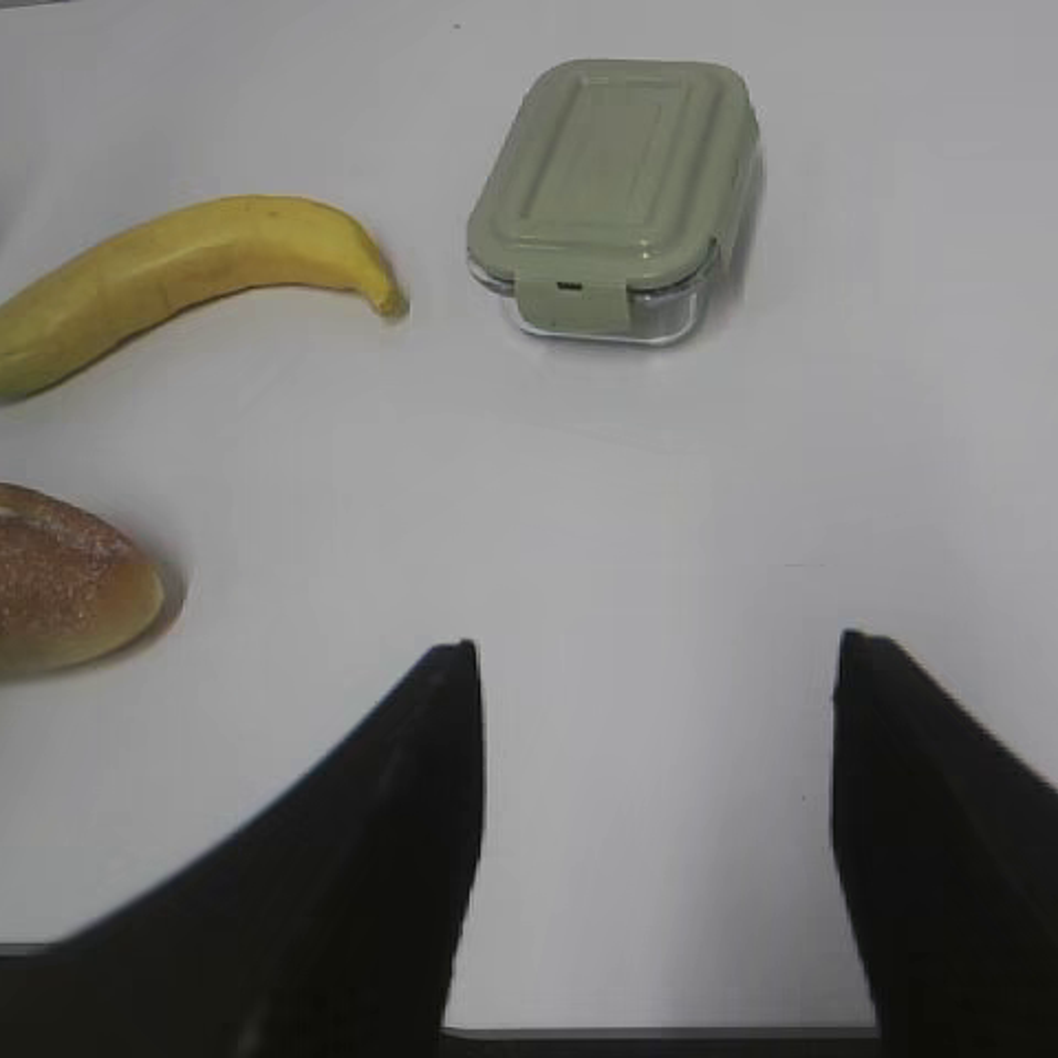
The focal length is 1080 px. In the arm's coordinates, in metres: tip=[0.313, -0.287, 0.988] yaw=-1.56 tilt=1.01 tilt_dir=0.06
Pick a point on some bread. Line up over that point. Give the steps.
Bread: pixel (56, 589)
Spot straight below the gripper: (709, 1017)
Offset right in the picture ~ -0.213 m
Offset up in the picture ~ 0.130 m
Picture right, in the arm's axes = (cos(yaw), sin(yaw)) = (cos(-1.56), sin(-1.56)) = (0.011, -1.000)
Picture up, in the arm's axes = (-sin(yaw), cos(yaw)) = (1.000, 0.011)
Move = offset right * picture right + offset up * picture up = -0.213 * (0.011, -1.000) + 0.130 * (1.000, 0.011) = (0.128, 0.214) m
Goal = tip + move = (0.313, -0.287) + (0.128, 0.214) = (0.441, -0.073) m
Length of the move = sqrt(0.128**2 + 0.214**2) = 0.249 m
Lined up before the move (within 0.02 m)? 0.249 >= 0.02, so no
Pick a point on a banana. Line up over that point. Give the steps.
Banana: pixel (192, 254)
Spot straight below the gripper: (709, 1017)
Offset right in the picture ~ -0.218 m
Offset up in the picture ~ 0.311 m
Picture right, in the arm's axes = (cos(yaw), sin(yaw)) = (cos(-1.56), sin(-1.56)) = (0.011, -1.000)
Picture up, in the arm's axes = (-sin(yaw), cos(yaw)) = (1.000, 0.011)
Move = offset right * picture right + offset up * picture up = -0.218 * (0.011, -1.000) + 0.311 * (1.000, 0.011) = (0.309, 0.221) m
Goal = tip + move = (0.313, -0.287) + (0.309, 0.221) = (0.622, -0.066) m
Length of the move = sqrt(0.309**2 + 0.221**2) = 0.380 m
Lined up before the move (within 0.02 m)? 0.380 >= 0.02, so no
